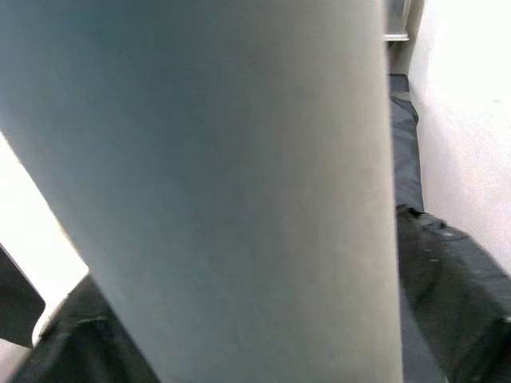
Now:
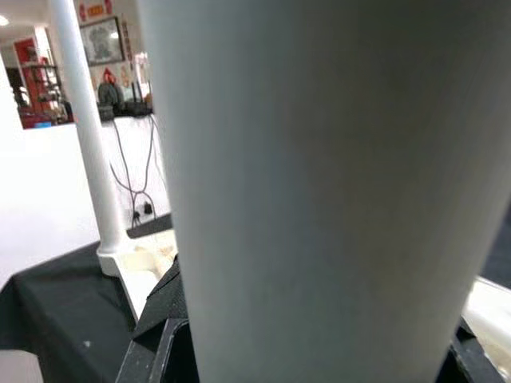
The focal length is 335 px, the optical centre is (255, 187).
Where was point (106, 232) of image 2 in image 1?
out of view
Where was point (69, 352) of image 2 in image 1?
out of view
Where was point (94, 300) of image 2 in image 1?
out of view
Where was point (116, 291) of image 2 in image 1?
out of view
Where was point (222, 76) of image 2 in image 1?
out of view
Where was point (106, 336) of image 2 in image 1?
out of view
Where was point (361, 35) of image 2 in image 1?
out of view
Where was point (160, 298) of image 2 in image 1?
on the gripper
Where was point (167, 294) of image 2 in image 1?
on the gripper
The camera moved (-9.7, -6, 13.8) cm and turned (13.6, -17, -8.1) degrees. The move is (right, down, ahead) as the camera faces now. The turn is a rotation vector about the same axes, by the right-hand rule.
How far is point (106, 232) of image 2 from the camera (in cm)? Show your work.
Match in image 1: out of view, so can't triangulate
Estimated depth ≈ 49.8 cm
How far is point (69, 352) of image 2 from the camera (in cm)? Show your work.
Match in image 1: out of view, so can't triangulate
Estimated depth ≈ 38.9 cm
